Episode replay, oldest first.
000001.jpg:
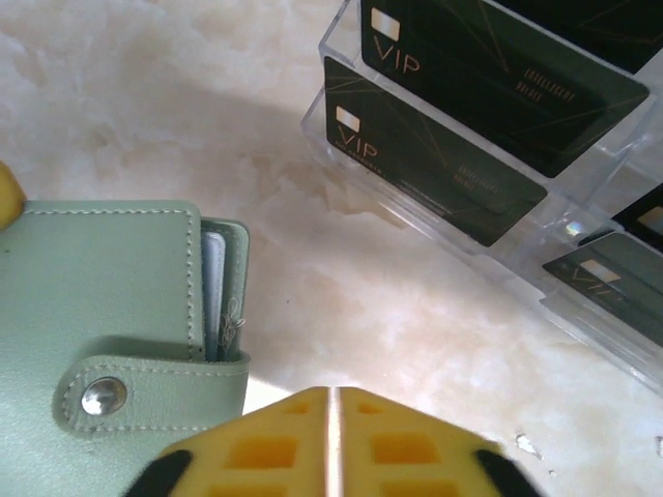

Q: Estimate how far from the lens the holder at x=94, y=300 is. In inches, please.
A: 4.1 inches
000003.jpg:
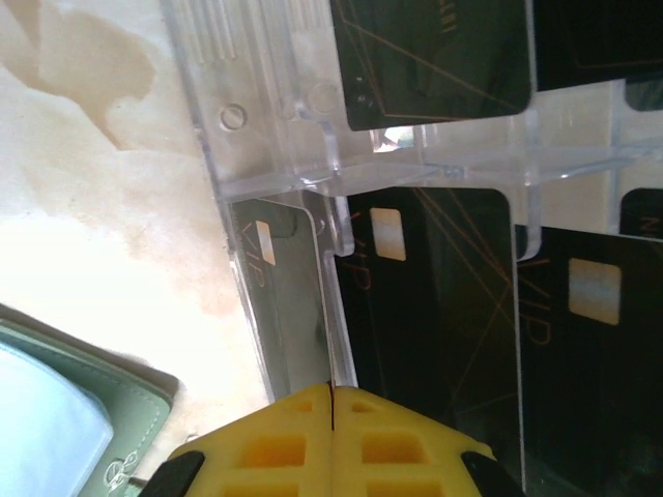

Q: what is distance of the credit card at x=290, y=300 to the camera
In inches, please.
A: 4.5 inches
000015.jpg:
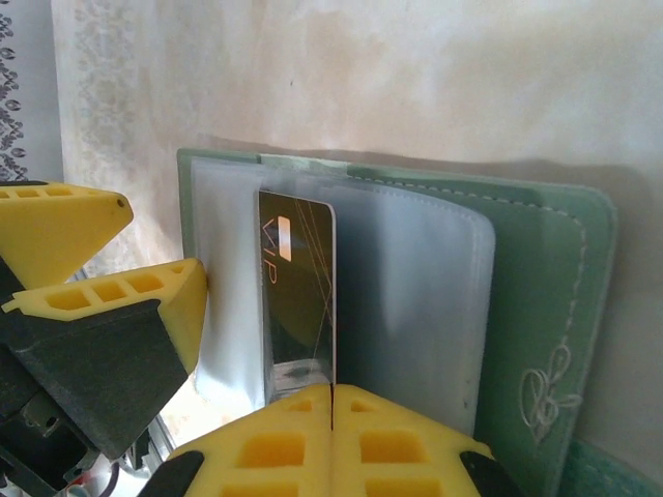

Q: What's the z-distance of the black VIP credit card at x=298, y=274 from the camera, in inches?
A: 4.2 inches
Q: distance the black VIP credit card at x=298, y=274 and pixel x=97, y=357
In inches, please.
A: 2.5 inches
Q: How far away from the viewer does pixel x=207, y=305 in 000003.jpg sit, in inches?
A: 5.2 inches
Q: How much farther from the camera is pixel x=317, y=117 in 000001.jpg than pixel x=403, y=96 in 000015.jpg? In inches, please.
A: 4.0 inches
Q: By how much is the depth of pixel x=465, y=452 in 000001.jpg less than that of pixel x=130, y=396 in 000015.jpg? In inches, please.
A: 2.6 inches
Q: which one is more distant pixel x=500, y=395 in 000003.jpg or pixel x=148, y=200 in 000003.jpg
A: Pixel x=148, y=200 in 000003.jpg
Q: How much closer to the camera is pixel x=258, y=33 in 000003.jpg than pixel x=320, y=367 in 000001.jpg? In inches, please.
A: 3.0 inches
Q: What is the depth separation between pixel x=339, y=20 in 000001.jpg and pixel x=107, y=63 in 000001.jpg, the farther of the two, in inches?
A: 1.2 inches
